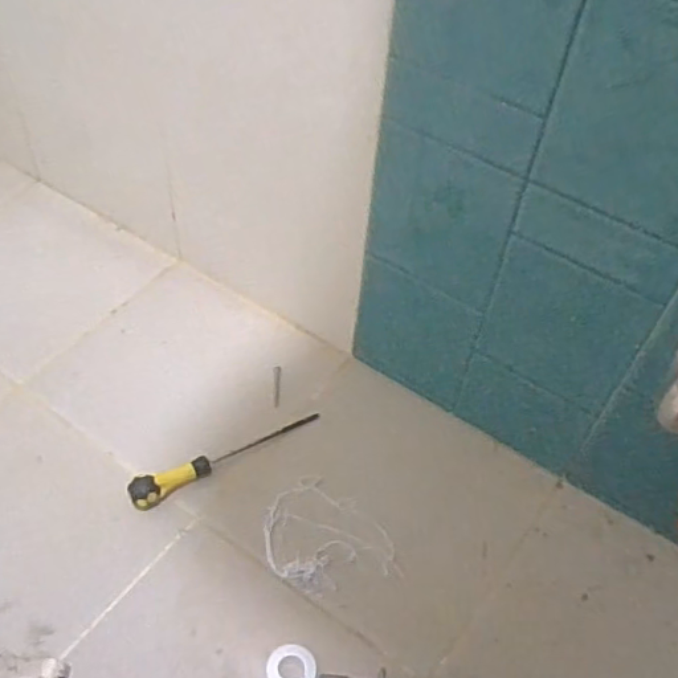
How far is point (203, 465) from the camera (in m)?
0.854
